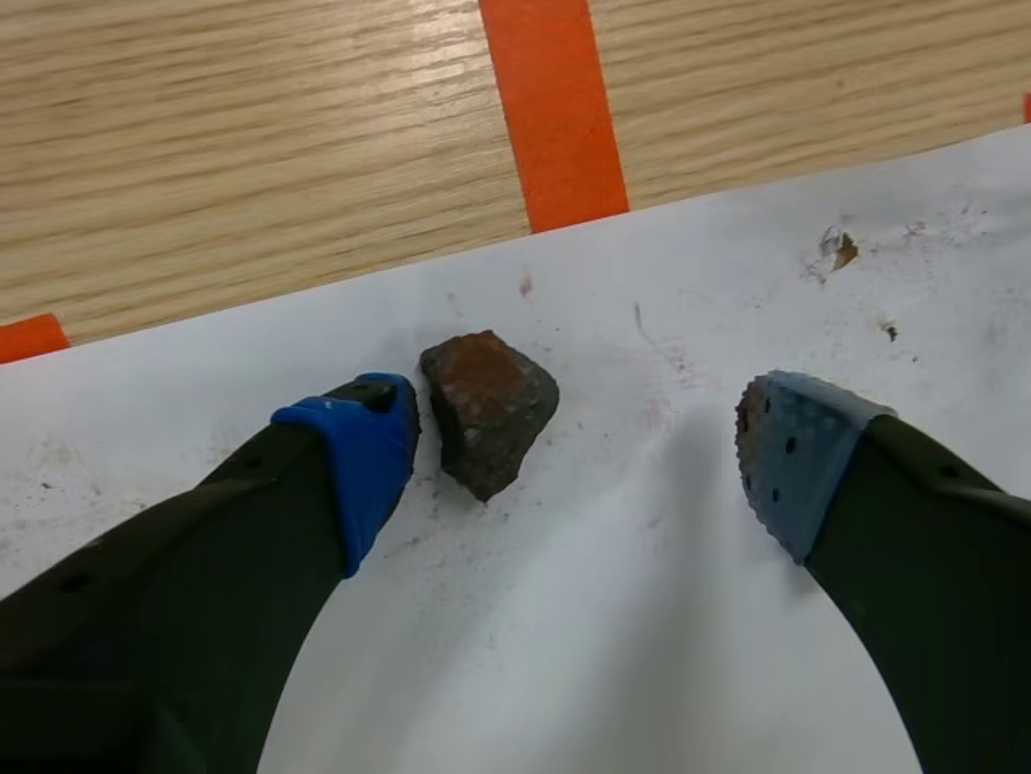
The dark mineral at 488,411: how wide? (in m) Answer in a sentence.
It measures about 0.024m.
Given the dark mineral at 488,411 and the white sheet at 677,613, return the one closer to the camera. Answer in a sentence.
The dark mineral is closer.
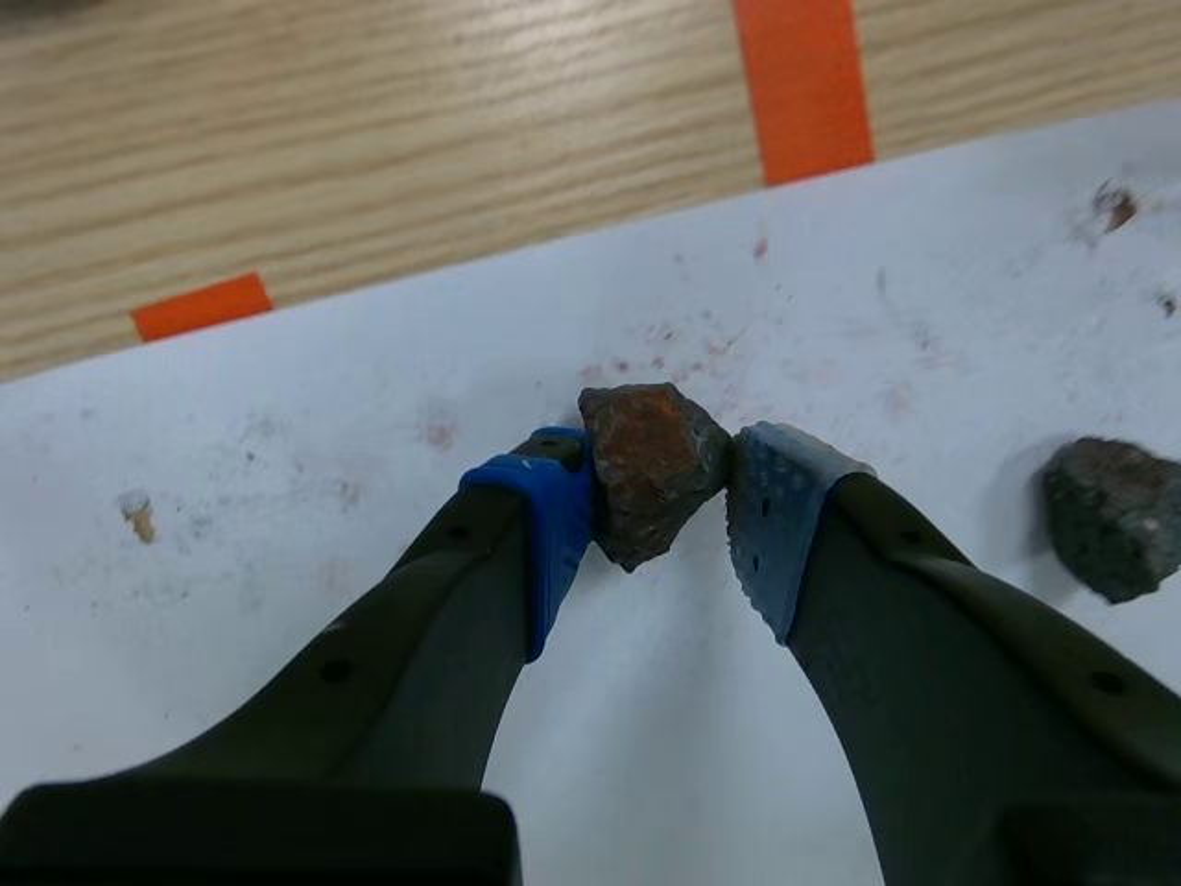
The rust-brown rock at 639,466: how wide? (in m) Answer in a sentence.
It measures about 0.025m.
